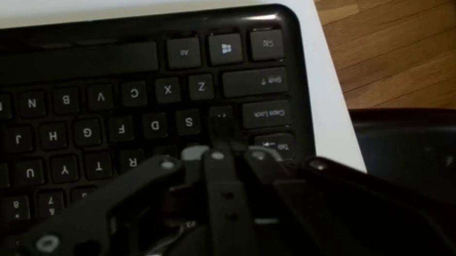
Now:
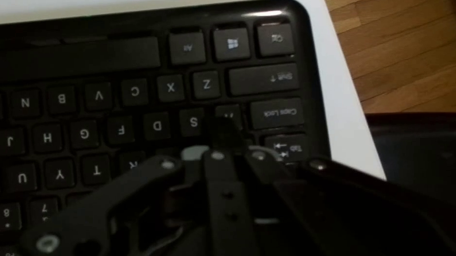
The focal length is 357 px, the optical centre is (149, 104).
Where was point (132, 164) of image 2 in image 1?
[131, 160]
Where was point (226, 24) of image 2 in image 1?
[220, 29]
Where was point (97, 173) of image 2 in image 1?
[99, 168]
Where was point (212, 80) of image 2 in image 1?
[206, 83]
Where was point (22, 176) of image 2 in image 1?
[30, 171]
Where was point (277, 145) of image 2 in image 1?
[265, 143]
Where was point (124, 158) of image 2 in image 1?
[124, 155]
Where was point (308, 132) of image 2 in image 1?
[295, 132]
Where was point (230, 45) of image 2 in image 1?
[224, 50]
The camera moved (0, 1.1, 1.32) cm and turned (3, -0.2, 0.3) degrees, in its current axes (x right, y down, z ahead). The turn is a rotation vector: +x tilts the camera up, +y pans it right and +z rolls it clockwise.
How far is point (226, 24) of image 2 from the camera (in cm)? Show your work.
Match in image 1: (220, 29)
Lens distortion: small
Without the rotation = (220, 29) rotated by (-3, 0.2, -0.3) degrees = (220, 48)
Shift in y = 48 - 24 = 24 px
Pixels from centre = 48 - 104 = -56 px
Depth = (focal length * move down - pixels from centre * move ahead) / shift = (357 * 1.1 - (-56) * 1.32) / 24 = (392.7 - (-73.92)) / 24 = 466.62 / 24 = 19.4 cm
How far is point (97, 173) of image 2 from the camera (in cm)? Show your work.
Match in image 1: (99, 168)
Lens distortion: small
Without the rotation = (99, 168) rotated by (-3, 0.2, -0.3) degrees = (100, 188)
Shift in y = 188 - 173 = 15 px
Pixels from centre = 188 - 104 = 84 px
Depth = (focal length * move down - pixels from centre * move ahead) / shift = (357 * 1.1 - 84 * 1.32) / 15 = (392.7 - 110.88) / 15 = 281.82 / 15 = 18.8 cm
